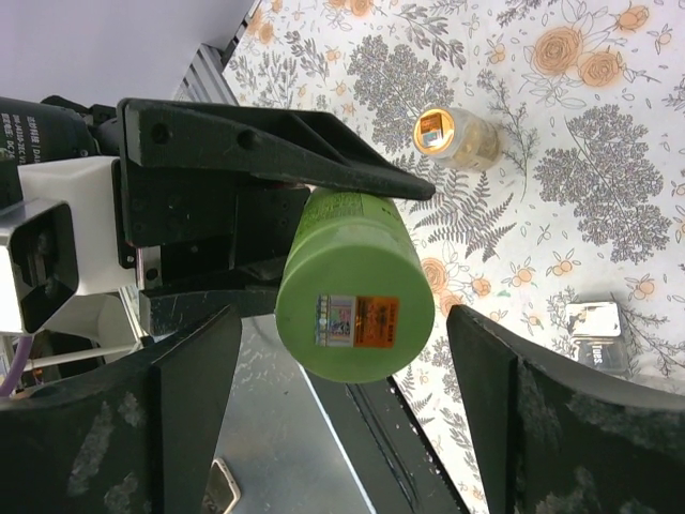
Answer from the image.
- closer to viewer the spot at <207, 350> vs the spot at <118, 196>: spot at <207, 350>
- range delta the spot at <614, 45> minus the spot at <539, 439> (inches): 10.0
- the spot at <551, 189> range from camera (inches): 14.6
